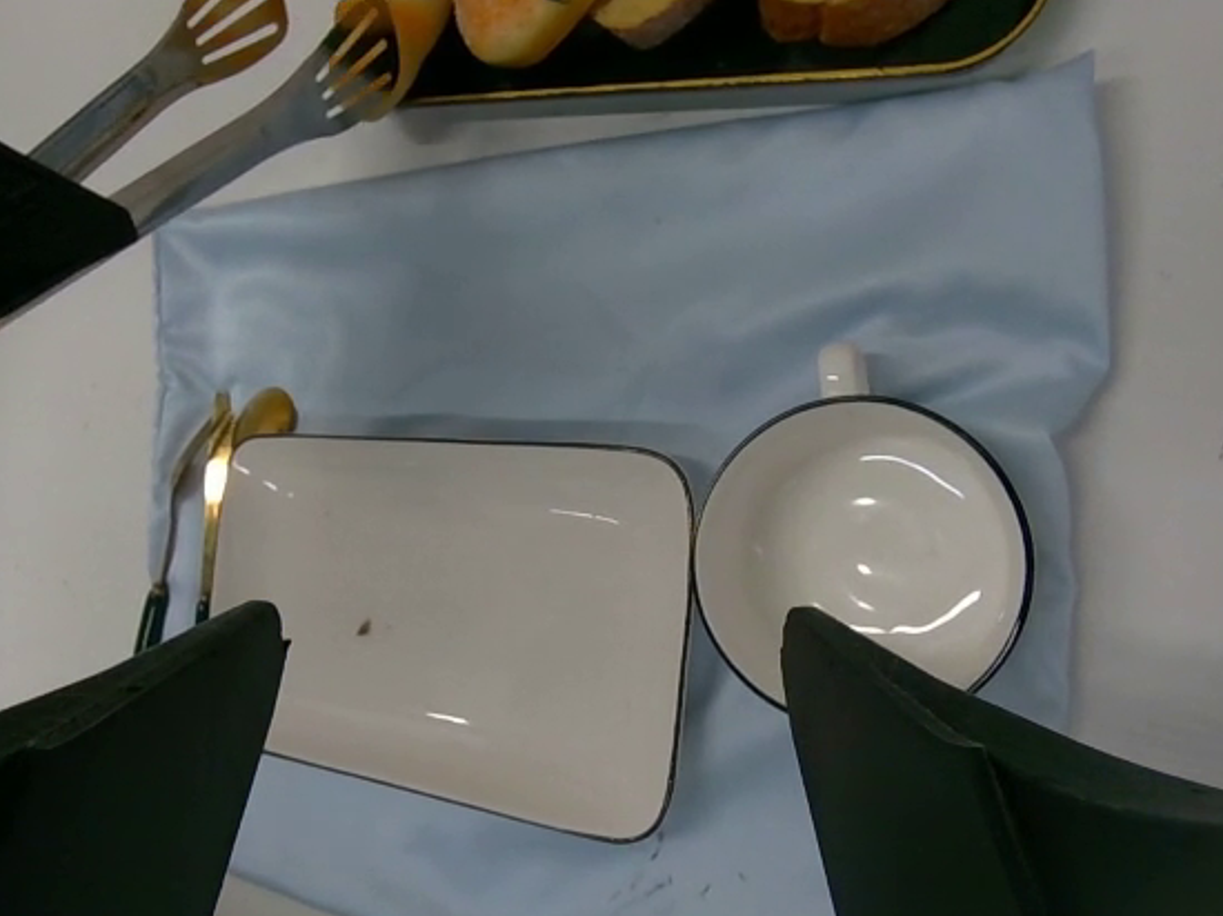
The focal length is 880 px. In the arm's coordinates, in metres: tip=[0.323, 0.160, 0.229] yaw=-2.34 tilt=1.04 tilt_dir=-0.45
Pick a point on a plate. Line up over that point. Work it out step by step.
Plate: at (481, 596)
Spot straight below the gripper: (807, 605)
Error right in the picture ≈ -0.139 m
Error up in the picture ≈ 0.003 m
Picture right, in the arm's axes = (cos(yaw), sin(yaw)) = (cos(-2.34), sin(-2.34)) = (-0.696, -0.718)
Picture up, in the arm's axes = (-sin(yaw), cos(yaw)) = (0.718, -0.696)
Move = error right * picture right + error up * picture up = -0.139 * (-0.696, -0.718) + 0.003 * (0.718, -0.696) = (0.099, 0.098) m
Target = tip + move = (0.323, 0.160) + (0.099, 0.098) = (0.422, 0.258) m
Length of the move = sqrt(0.099^2 + 0.098^2) = 0.139 m
Lined up already (within 0.02 m)? 0.139 >= 0.02, so no
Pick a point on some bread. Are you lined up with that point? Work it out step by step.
Bread: at (846, 23)
Spot straight below the gripper: (807, 605)
Error right in the picture ≈ 0.024 m
Error up in the picture ≈ 0.215 m
Picture right, in the arm's axes = (cos(yaw), sin(yaw)) = (cos(-2.34), sin(-2.34)) = (-0.696, -0.718)
Picture up, in the arm's axes = (-sin(yaw), cos(yaw)) = (0.718, -0.696)
Move = error right * picture right + error up * picture up = 0.024 * (-0.696, -0.718) + 0.215 * (0.718, -0.696) = (0.138, -0.167) m
Target = tip + move = (0.323, 0.160) + (0.138, -0.167) = (0.461, -0.007) m
Length of the move = sqrt(0.138^2 + (-0.167)^2) = 0.217 m
Lined up (within 0.02 m)? 0.217 >= 0.02, so no
